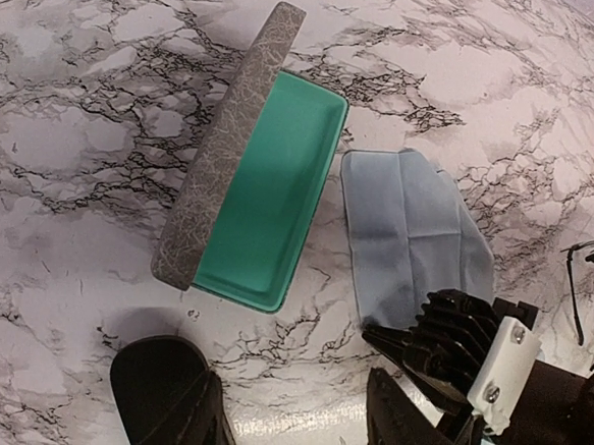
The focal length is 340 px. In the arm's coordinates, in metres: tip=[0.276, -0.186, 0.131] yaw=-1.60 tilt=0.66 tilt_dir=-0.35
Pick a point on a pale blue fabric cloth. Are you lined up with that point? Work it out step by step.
Pale blue fabric cloth: pixel (417, 240)
Spot straight below the gripper: (248, 327)
Gap right in the image ≈ 0.127 m
Gap up in the image ≈ 0.056 m
Image right, in the arm's axes = (cos(yaw), sin(yaw)) = (cos(-1.60), sin(-1.60)) = (-0.029, -1.000)
Image up, in the arm's axes = (-sin(yaw), cos(yaw)) = (1.000, -0.029)
Move = gap right * image right + gap up * image up = 0.127 * (-0.029, -1.000) + 0.056 * (1.000, -0.029) = (0.052, -0.129) m
Goal = tip + move = (0.276, -0.186) + (0.052, -0.129) = (0.328, -0.315) m
Length of the move = sqrt(0.052^2 + (-0.129)^2) = 0.139 m
Lined up (within 0.02 m)? 0.139 >= 0.02, so no
